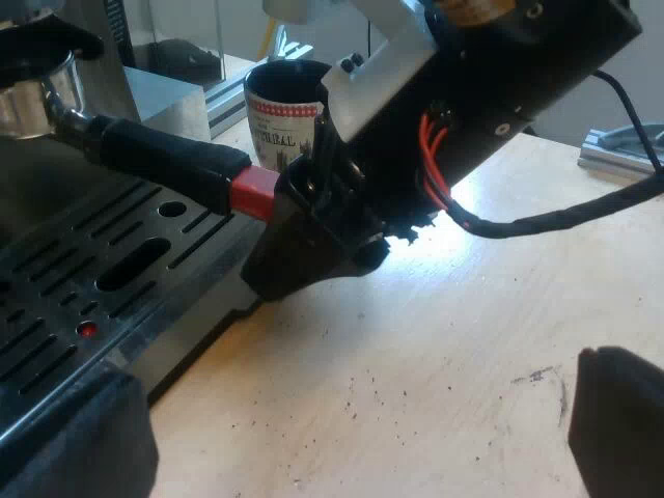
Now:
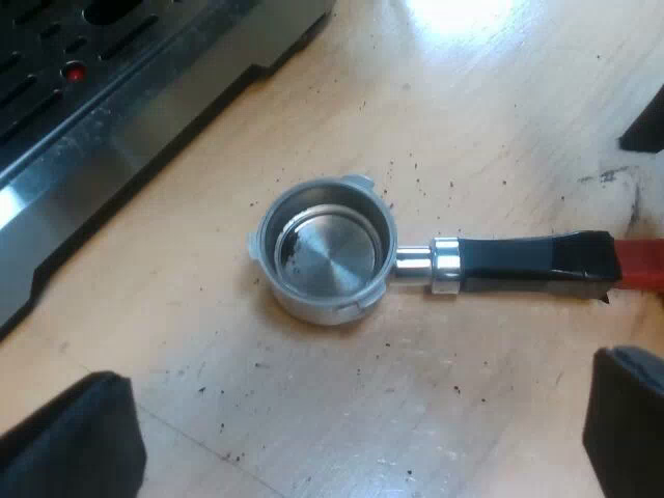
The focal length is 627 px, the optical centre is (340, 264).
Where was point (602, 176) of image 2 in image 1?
[531, 377]
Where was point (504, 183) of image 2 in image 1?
[449, 388]
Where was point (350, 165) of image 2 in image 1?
[317, 384]
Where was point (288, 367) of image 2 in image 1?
out of view
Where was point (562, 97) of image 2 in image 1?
[490, 313]
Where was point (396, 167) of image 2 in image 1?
[357, 382]
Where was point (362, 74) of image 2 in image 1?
[324, 308]
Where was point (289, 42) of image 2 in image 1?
hidden
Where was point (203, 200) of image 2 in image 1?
[192, 426]
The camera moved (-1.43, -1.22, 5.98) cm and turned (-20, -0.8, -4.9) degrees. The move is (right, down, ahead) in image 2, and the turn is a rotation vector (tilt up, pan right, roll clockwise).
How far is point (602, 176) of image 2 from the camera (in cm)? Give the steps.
Match in image 1: (531, 377)
Lens distortion: small
Corrected for the turn = (531, 377) rotated by (20, 0.8, 4.9) degrees = (539, 173)
Disparity in x = 539 - 602 = -63 px
Pixels from centre = 539 - 340 = 199 px
Depth = (focal length · move right - pixels from centre · move ahead) / disparity = (627 · (-1.43) - 199 · 5.98) / (-63) = (-896.61 - 1190.02) / (-63) = -2086.63 / (-63) = 33.1 cm
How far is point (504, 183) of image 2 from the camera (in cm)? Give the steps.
Match in image 1: (449, 388)
Lens distortion: small
Corrected for the turn = (449, 388) rotated by (20, 0.8, 4.9) degrees = (455, 176)
Disparity in x = 455 - 504 = -49 px
Pixels from centre = 455 - 340 = 115 px
Depth = (focal length · move right - pixels from centre · move ahead) / disparity = (627 · (-1.43) - 115 · 5.98) / (-49) = (-896.61 - 687.7) / (-49) = -1584.31 / (-49) = 32.3 cm
